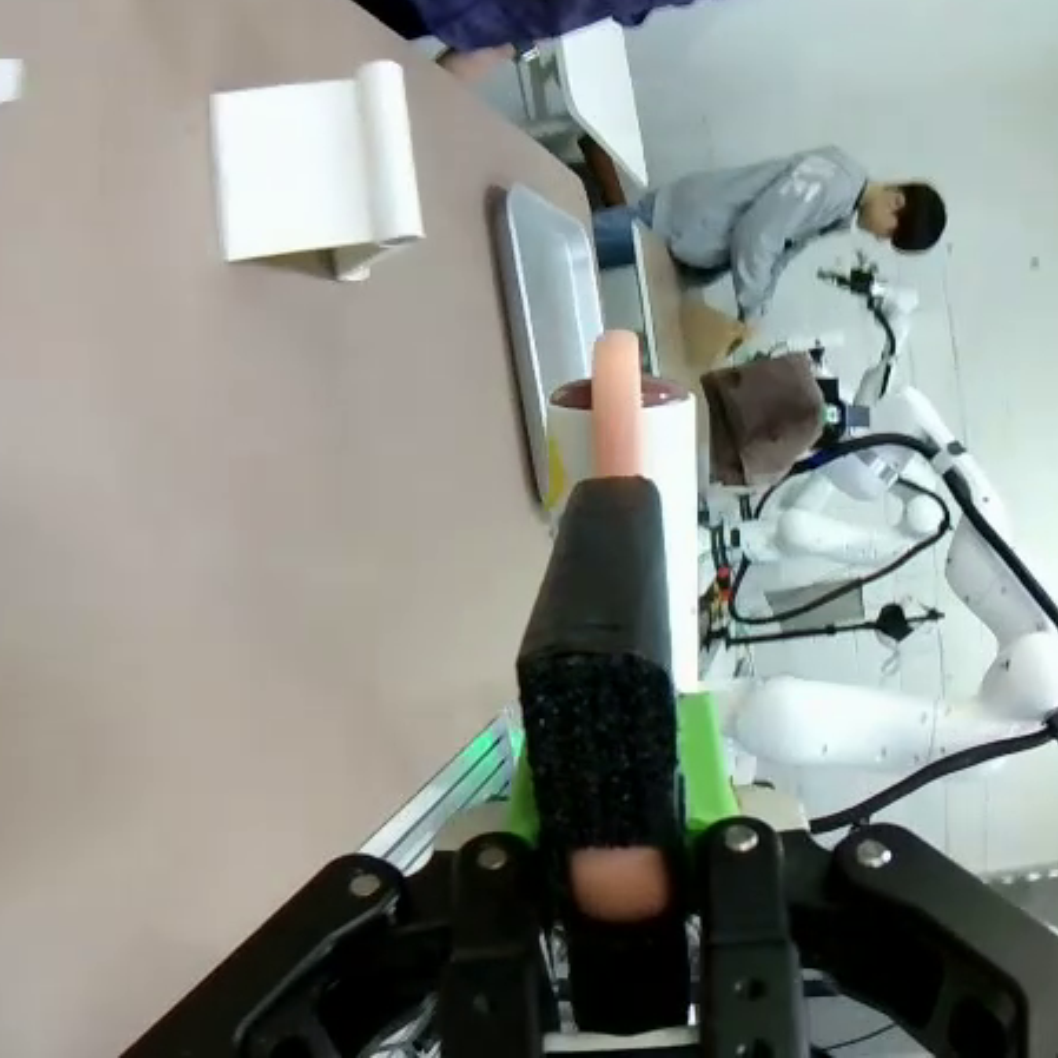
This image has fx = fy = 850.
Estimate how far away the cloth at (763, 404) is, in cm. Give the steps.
Actual span ~ 13.8 cm
Edge pixels: (758, 361), (772, 480)
Apparent span = sqrt((772 - 758)**2 + (480 - 361)**2) = 120 px
Depth = focal length * actual span / apparent span = 850 * 13.8 / 120 = 97.8 cm
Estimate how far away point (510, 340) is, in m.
0.85
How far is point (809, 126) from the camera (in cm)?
368.7
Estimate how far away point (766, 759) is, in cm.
106.3
